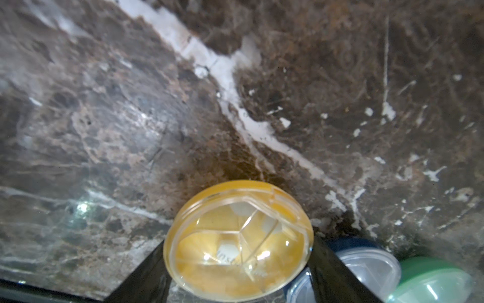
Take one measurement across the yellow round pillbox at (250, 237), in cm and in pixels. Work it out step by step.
True span ≈ 7.3 cm
Endpoints: (164, 260), (310, 222)
Apparent span = √((310 - 164)² + (260 - 222)²) = 151 px
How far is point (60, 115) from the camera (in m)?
0.07
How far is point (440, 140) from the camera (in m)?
0.09
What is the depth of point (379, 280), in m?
0.11
